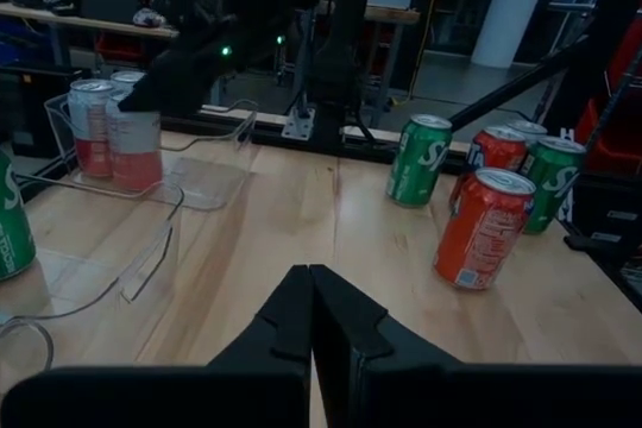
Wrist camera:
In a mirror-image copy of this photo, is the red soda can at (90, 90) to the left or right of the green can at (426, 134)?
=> Right.
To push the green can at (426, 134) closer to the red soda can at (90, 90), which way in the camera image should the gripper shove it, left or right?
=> Left.
